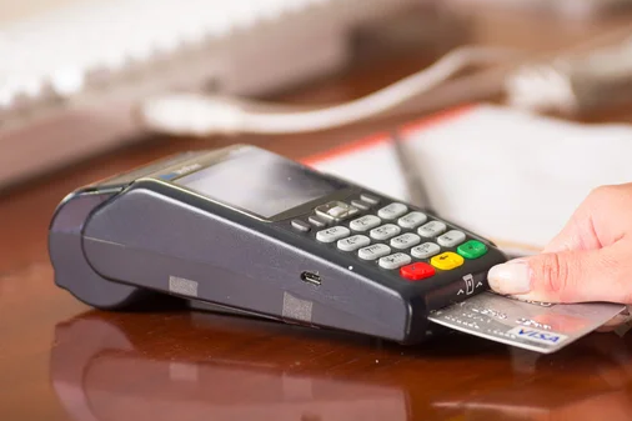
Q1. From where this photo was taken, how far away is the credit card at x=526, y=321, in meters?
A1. 0.650 meters from the camera.

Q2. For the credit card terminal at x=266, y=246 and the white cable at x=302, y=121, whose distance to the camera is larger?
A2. The white cable is further.

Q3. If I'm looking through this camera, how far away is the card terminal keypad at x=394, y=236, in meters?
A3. 0.682 meters from the camera.

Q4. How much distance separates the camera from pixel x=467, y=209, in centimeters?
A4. I'd estimate 79.8 centimeters.

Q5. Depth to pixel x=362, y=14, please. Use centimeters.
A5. About 111.3 centimeters.

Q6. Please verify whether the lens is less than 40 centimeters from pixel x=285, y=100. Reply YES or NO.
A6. NO

